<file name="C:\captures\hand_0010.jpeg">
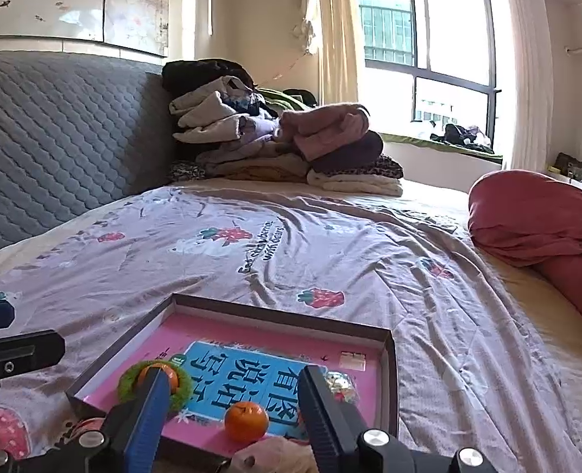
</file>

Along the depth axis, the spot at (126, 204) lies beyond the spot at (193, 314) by forty-seven centimetres.
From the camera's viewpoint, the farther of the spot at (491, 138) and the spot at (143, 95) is the spot at (491, 138).
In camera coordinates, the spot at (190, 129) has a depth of one hundred thirty-six centimetres.
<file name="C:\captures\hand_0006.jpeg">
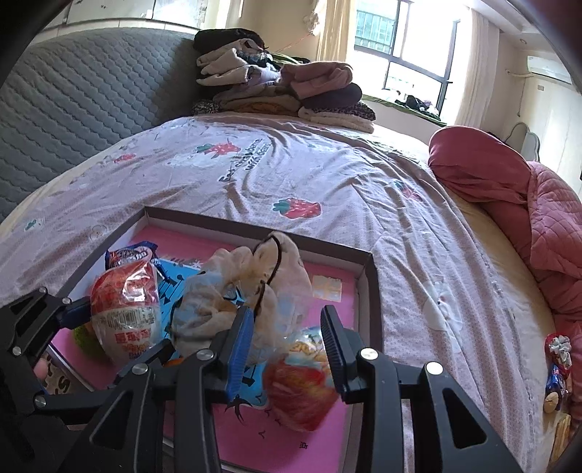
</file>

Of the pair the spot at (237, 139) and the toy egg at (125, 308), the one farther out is the spot at (237, 139).
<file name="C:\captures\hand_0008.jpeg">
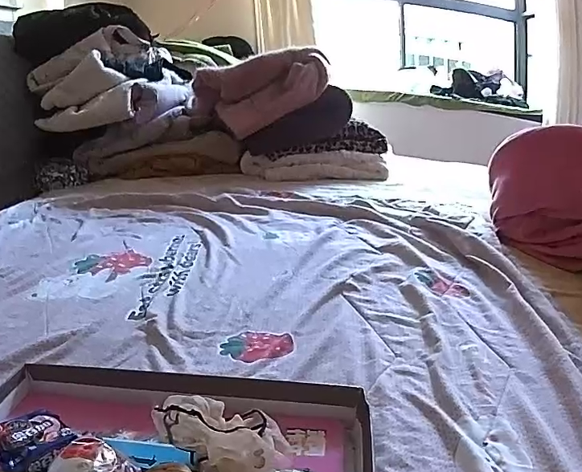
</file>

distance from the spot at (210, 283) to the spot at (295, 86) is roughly seventy-seven centimetres
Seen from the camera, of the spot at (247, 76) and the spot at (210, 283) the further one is the spot at (247, 76).
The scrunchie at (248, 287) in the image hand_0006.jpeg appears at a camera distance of fourteen centimetres.
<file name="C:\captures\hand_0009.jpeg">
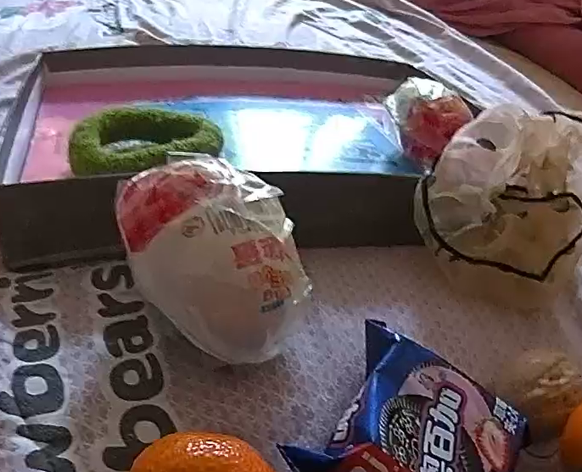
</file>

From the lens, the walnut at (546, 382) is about sixteen centimetres away.
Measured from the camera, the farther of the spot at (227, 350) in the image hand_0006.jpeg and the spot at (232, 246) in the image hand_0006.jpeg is the spot at (232, 246) in the image hand_0006.jpeg.
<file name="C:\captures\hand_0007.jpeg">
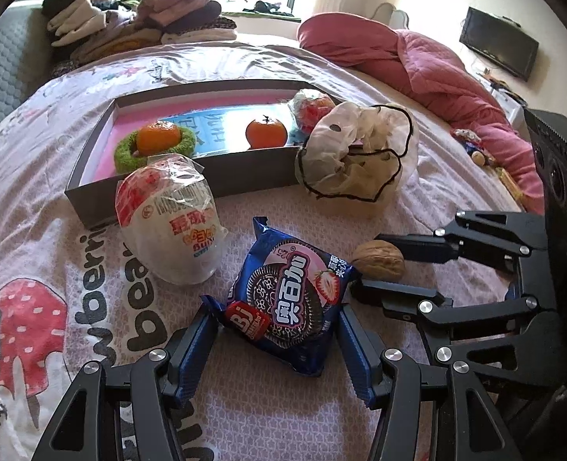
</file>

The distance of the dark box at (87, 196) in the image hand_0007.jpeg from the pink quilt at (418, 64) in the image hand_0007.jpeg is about eighty-seven centimetres.
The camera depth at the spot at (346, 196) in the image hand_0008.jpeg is one hundred five centimetres.
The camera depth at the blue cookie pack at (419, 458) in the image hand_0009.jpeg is twelve centimetres.
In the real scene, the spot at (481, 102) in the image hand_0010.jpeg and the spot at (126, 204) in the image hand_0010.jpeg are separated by three hundred fifty-six centimetres, point to point.
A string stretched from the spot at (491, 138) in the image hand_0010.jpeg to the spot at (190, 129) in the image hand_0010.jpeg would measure three hundred ten centimetres.
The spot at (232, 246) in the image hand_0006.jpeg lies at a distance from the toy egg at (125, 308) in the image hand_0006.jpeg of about sixteen centimetres.
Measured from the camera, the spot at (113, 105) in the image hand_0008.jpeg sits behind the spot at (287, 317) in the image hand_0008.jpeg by seventy-one centimetres.
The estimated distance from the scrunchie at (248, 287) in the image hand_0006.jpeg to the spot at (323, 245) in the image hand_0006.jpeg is thirteen centimetres.
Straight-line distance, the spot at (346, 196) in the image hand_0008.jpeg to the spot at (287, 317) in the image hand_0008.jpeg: fifty-five centimetres.
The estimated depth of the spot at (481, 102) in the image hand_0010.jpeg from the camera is two hundred ninety-six centimetres.
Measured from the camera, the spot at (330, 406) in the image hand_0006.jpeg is twelve centimetres away.
